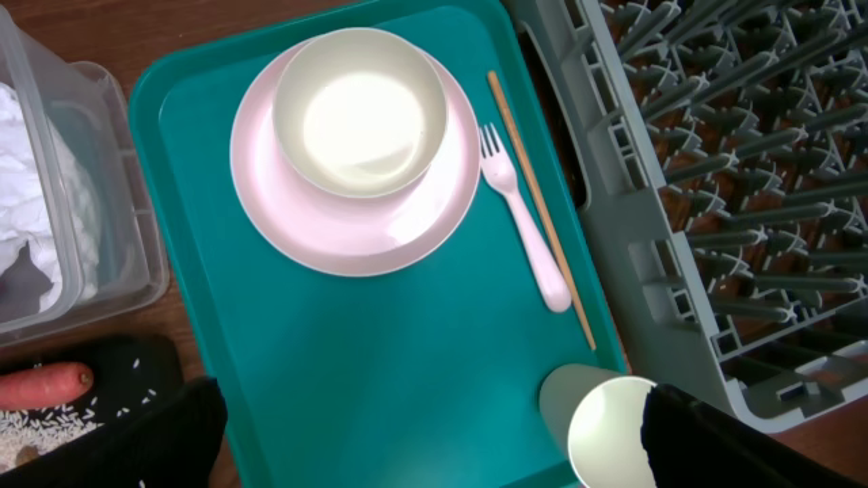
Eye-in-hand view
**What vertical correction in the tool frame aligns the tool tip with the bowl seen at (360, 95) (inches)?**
up by 1.0 inches

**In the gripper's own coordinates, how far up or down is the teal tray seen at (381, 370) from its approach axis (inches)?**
down by 6.6 inches

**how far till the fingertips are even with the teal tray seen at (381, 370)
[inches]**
7.6 inches

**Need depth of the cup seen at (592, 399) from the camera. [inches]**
10.7 inches

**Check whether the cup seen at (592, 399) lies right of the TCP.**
yes

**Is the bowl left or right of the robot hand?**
left

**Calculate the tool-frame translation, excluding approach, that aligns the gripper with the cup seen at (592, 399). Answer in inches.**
right by 3.9 inches / down by 5.3 inches

